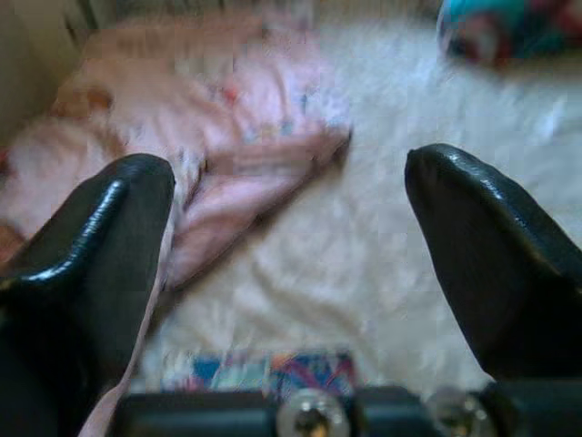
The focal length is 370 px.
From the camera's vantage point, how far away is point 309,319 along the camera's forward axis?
318 millimetres

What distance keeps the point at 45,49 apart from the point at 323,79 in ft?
2.624

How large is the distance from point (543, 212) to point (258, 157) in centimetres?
38.3

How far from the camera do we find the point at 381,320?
1.039 feet

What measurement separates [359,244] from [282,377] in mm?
162

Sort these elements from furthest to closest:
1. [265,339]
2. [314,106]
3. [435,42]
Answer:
[435,42] > [314,106] > [265,339]

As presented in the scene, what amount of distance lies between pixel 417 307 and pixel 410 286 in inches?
0.88

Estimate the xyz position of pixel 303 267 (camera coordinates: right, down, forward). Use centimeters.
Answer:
(1.0, 5.5, 36.0)

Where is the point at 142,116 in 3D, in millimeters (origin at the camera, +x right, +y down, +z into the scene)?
(-234, -147, 555)

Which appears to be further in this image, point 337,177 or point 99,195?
point 337,177

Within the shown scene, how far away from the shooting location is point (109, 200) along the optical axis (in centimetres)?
6.7

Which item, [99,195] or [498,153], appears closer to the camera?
[99,195]

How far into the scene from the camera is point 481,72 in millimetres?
639

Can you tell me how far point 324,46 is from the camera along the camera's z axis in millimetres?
760

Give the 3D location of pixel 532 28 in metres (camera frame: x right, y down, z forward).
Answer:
(0.401, -0.306, 0.601)

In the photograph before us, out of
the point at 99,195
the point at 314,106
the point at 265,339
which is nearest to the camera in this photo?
the point at 99,195

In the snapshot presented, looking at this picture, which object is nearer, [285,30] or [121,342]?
[121,342]

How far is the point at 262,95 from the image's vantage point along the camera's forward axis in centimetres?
59.3

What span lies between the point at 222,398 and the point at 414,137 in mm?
523

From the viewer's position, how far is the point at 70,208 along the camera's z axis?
6.6cm

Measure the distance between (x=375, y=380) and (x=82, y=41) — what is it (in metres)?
1.064

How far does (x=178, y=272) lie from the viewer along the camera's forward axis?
1.093 feet

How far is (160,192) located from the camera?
91 millimetres
